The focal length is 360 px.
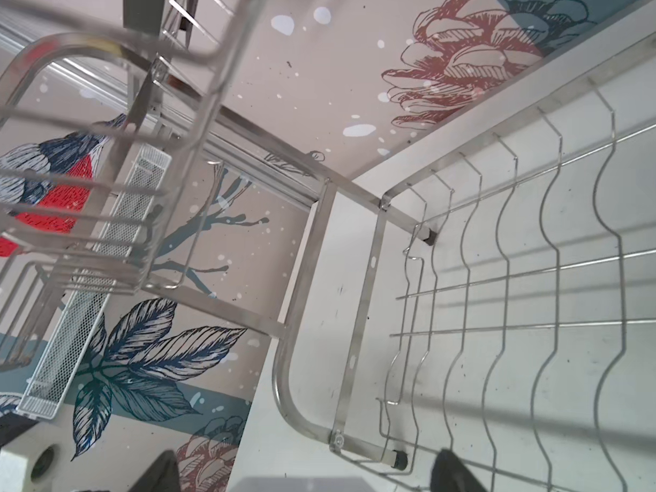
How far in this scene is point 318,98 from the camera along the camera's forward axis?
60.9 cm

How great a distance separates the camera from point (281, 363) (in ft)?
0.97

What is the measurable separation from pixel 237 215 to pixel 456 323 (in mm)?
585

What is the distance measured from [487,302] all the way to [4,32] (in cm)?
87.5

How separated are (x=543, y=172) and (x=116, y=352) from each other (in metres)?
0.73

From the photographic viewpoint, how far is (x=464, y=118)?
18.77 inches

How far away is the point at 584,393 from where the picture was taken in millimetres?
240

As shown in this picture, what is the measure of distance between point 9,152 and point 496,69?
2.620 ft

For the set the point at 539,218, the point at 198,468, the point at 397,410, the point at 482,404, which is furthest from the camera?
the point at 198,468

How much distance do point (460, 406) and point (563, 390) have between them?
0.08 metres

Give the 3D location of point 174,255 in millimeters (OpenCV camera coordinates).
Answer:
(-323, 20, 738)

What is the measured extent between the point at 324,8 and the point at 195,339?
60.0 cm

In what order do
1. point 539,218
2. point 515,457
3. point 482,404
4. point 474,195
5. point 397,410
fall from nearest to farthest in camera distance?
point 515,457 → point 482,404 → point 539,218 → point 397,410 → point 474,195

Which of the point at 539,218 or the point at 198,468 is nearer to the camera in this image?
the point at 539,218

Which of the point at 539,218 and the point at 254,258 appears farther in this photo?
the point at 254,258

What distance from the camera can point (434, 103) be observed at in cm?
54.0

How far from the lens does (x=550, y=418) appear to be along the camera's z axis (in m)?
0.25

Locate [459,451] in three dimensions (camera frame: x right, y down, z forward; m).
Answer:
(0.107, 0.157, 0.295)

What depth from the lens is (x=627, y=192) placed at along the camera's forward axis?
0.27 m

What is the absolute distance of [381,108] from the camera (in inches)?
22.98

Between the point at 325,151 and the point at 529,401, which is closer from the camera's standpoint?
the point at 529,401

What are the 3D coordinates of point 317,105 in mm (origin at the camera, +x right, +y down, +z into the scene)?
(-19, -221, 622)

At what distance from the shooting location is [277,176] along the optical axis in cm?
84.0
